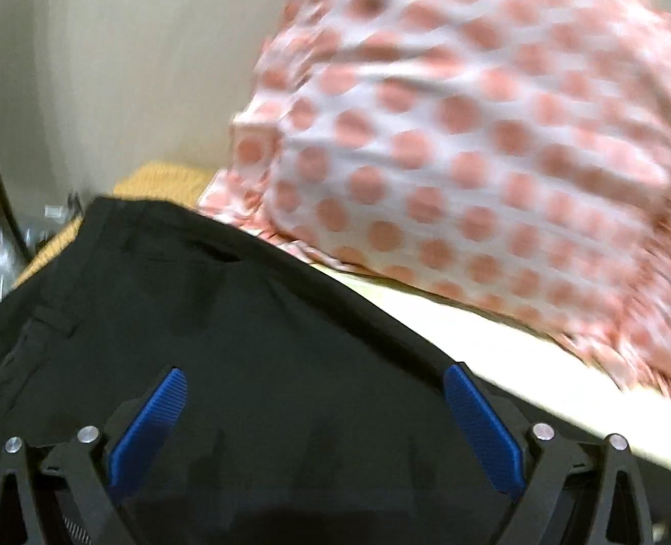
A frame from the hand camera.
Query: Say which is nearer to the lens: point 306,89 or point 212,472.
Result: Point 212,472.
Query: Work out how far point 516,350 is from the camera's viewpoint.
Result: 25.0 centimeters.
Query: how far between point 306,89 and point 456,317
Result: 22.8 centimeters.
